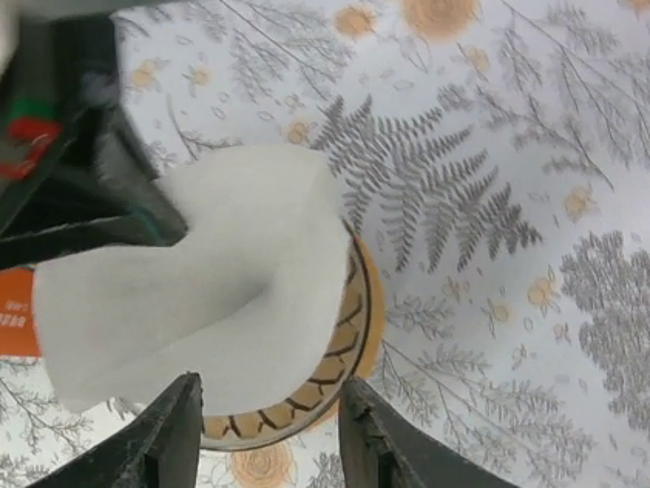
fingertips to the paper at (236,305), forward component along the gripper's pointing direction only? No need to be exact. 0.09 metres
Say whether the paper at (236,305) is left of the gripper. Yes
